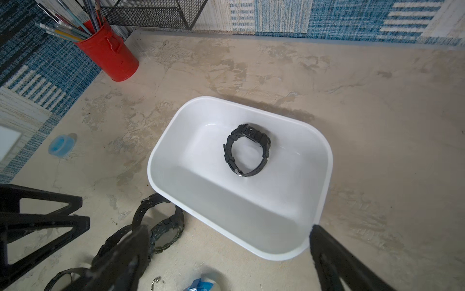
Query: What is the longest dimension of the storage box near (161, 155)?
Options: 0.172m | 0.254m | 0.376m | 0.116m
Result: 0.254m
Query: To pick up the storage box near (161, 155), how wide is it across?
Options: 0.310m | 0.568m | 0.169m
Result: 0.169m
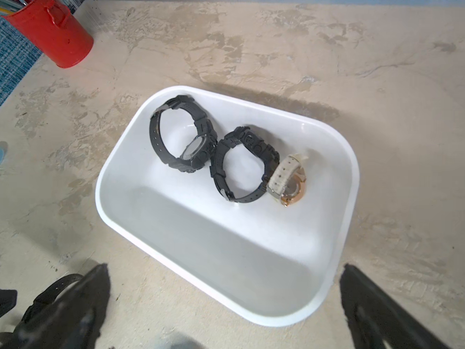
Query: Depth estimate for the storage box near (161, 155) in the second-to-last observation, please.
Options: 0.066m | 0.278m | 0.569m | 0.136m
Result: 0.278m
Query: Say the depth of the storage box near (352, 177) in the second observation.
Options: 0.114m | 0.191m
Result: 0.191m
